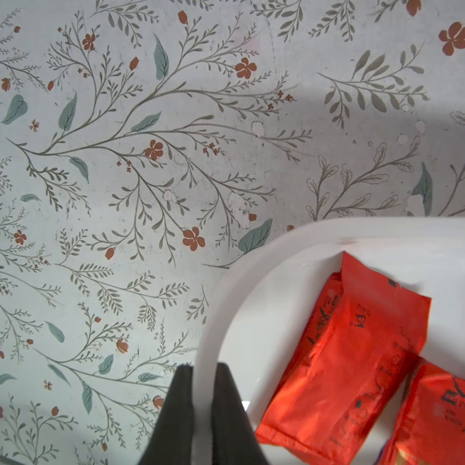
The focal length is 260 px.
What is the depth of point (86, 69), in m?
0.231
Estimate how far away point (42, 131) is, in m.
0.248
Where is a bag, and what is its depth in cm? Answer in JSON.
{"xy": [356, 352], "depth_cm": 12.6}
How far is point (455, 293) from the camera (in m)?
0.140
